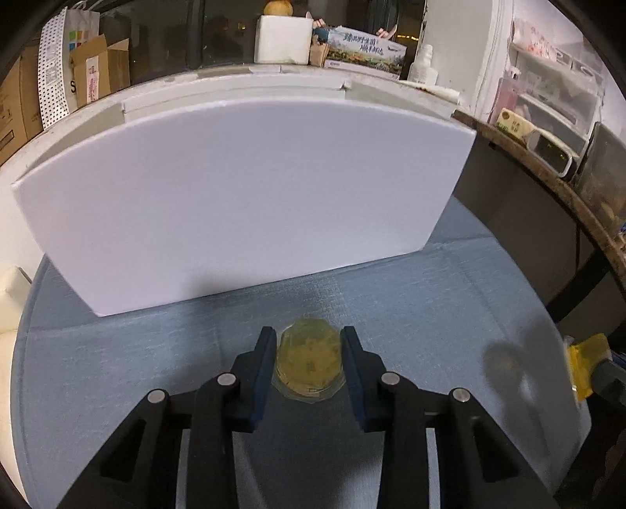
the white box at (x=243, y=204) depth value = 4.2 in
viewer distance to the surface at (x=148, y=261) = 4.3 in
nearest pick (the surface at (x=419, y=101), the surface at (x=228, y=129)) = The surface at (x=228, y=129)
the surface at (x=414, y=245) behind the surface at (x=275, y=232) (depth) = 2.5 in
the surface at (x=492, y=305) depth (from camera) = 6.9 in
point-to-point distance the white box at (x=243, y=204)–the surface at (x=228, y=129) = 1.5 in
